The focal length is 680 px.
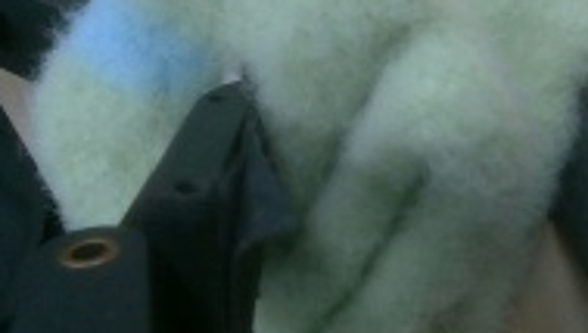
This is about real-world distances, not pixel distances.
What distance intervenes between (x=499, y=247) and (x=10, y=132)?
26.1cm

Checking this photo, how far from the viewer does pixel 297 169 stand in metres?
0.089

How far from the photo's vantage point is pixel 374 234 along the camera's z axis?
8.7 cm

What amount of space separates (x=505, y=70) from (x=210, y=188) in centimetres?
4.1

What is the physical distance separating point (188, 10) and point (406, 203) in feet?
0.138

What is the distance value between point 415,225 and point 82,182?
0.171ft

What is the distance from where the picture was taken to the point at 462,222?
0.270ft

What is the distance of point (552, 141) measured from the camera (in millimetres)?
85

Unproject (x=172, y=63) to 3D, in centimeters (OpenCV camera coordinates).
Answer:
(-1.8, -1.5, 10.0)

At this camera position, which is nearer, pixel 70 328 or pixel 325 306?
pixel 70 328

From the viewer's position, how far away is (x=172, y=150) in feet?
0.261

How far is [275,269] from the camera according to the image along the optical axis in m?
0.092

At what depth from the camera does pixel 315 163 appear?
88 millimetres

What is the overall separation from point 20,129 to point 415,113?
0.127m

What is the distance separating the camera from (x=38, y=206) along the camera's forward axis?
10.99 inches

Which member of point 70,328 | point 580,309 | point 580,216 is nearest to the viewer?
point 70,328

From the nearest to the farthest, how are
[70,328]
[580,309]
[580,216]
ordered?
1. [70,328]
2. [580,216]
3. [580,309]

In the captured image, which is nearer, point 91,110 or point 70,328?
point 70,328

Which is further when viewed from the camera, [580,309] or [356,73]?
[580,309]

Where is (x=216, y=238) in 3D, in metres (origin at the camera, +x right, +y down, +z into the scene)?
(-0.008, 0.007, 0.070)

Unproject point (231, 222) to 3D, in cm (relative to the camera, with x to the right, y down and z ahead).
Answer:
(-0.7, 0.6, 7.5)

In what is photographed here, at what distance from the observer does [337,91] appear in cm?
8.6

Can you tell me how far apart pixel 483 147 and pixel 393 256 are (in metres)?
0.018
